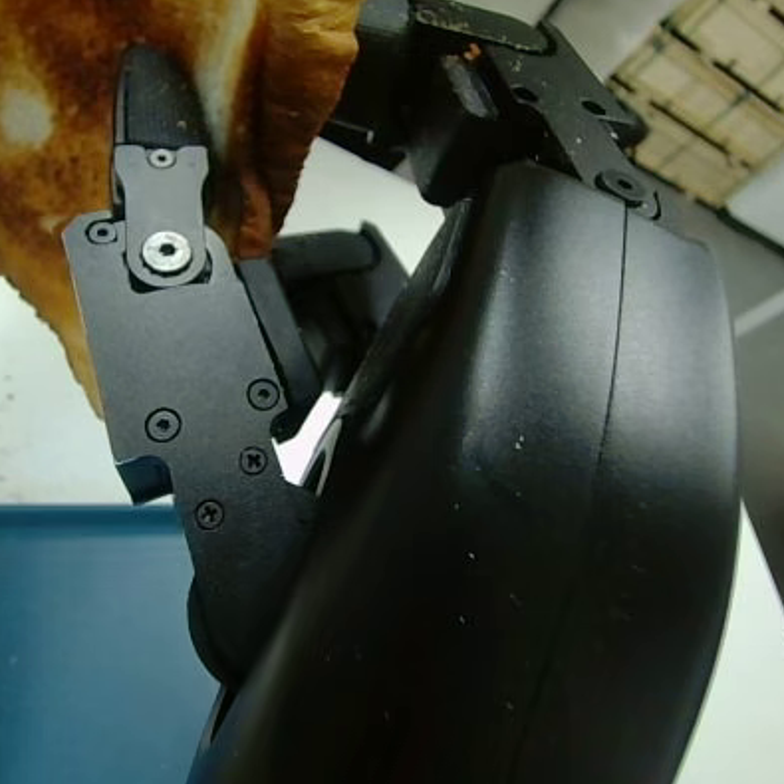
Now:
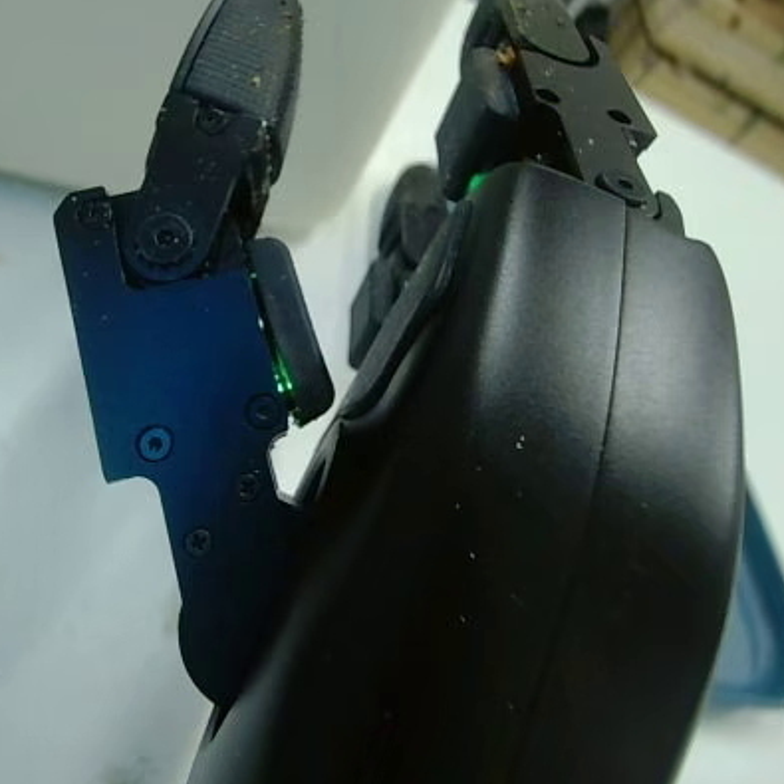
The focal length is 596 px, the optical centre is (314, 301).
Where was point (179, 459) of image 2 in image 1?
on the gripper
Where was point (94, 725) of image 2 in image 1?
out of view
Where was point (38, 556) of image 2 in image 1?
out of view
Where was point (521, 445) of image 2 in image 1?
on the gripper
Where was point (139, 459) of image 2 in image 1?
on the gripper
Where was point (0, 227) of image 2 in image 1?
out of view
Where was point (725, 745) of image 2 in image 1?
out of view
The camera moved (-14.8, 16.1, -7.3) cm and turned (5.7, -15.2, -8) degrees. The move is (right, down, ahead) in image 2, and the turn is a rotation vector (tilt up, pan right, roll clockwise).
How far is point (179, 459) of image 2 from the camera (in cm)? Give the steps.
Match in image 1: it moves with the camera, so can't triangulate
Depth by eye ≈ 7.2 cm
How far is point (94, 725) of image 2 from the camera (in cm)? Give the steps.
Match in image 1: out of view, so can't triangulate
Depth by eye ≈ 15.9 cm
